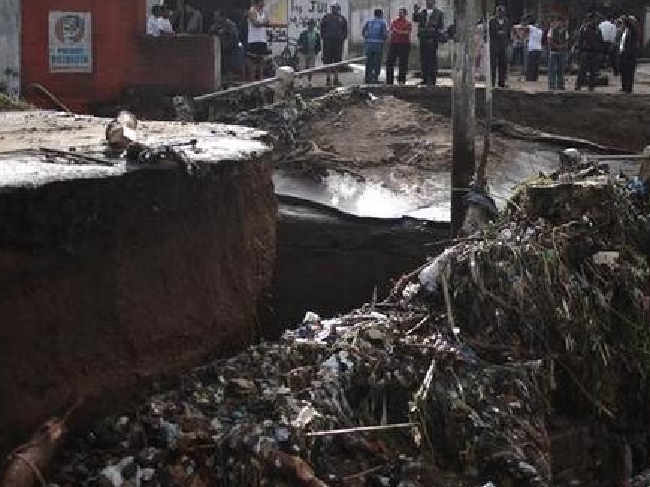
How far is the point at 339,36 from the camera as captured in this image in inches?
626

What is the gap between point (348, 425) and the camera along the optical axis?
14.6 feet

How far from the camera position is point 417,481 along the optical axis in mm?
4244

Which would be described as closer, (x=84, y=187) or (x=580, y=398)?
(x=84, y=187)

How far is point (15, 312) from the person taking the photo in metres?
3.65

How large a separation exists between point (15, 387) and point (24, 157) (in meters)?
1.04

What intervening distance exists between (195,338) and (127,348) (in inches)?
21.9

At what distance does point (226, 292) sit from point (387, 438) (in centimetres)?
118

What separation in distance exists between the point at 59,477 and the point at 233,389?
1.02m

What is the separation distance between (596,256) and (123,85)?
10.1m

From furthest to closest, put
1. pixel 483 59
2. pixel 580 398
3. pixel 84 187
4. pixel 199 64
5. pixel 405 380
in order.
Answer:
pixel 199 64 > pixel 483 59 > pixel 580 398 > pixel 405 380 > pixel 84 187

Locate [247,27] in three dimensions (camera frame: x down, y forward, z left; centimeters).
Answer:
(-357, 1598, 128)

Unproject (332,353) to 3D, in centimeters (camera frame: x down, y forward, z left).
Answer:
(56, 493, -4)

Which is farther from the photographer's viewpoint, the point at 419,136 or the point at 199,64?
the point at 199,64

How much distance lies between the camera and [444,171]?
10642 mm

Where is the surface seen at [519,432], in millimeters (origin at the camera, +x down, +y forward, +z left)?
(943, 4808, -970)

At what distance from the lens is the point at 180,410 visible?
429 cm

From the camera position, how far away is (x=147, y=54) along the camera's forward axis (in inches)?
580

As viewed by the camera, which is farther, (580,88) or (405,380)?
(580,88)

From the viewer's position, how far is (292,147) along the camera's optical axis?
11.0 metres

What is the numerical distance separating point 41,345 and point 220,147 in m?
1.68

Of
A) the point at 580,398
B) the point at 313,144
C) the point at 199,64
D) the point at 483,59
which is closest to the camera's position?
the point at 580,398

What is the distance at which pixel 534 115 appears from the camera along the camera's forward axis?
1324 centimetres
